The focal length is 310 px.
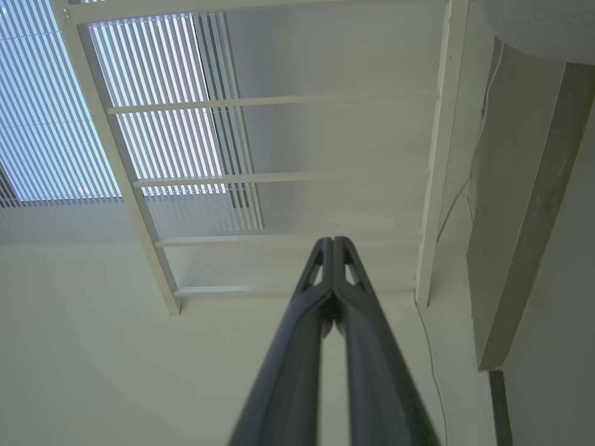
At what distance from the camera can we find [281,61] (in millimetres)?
883

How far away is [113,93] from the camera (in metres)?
0.787

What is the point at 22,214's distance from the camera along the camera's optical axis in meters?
1.275

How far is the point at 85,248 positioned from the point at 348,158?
1089 millimetres

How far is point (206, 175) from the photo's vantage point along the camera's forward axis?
92.6 centimetres

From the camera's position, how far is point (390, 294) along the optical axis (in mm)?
991

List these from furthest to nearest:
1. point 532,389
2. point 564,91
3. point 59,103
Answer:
point 59,103 → point 532,389 → point 564,91

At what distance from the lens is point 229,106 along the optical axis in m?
0.741

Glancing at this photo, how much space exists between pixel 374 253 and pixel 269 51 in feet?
2.328

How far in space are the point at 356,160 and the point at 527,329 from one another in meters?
0.698

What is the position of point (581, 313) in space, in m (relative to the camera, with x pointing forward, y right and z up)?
(0.566, 0.589, -0.189)

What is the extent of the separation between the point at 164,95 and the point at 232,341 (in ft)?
2.585

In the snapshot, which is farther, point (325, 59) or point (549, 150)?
point (325, 59)

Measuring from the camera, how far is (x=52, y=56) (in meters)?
0.970

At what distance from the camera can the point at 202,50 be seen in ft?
2.627

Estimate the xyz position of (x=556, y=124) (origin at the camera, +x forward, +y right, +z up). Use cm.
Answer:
(53.5, 50.3, 19.1)

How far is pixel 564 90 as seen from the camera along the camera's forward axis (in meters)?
0.505

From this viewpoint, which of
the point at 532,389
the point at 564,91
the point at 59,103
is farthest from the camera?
the point at 59,103

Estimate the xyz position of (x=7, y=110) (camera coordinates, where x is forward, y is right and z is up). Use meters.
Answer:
(1.086, -1.016, 0.394)

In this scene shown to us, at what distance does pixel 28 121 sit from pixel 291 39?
97.8cm

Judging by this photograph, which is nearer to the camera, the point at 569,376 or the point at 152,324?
the point at 569,376

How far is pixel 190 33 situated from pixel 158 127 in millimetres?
256

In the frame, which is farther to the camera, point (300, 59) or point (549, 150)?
point (300, 59)
